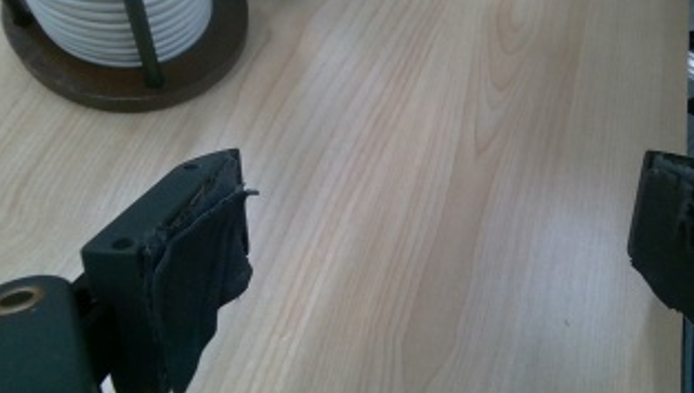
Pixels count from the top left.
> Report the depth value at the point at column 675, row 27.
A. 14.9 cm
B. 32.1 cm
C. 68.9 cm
B. 32.1 cm
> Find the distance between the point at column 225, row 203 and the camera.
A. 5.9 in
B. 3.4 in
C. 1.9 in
B. 3.4 in
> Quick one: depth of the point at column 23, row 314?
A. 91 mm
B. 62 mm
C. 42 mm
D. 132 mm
B. 62 mm
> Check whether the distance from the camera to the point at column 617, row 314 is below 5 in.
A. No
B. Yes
A. No
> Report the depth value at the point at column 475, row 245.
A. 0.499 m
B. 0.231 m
B. 0.231 m
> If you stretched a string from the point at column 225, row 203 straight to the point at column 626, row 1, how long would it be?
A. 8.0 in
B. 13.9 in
B. 13.9 in
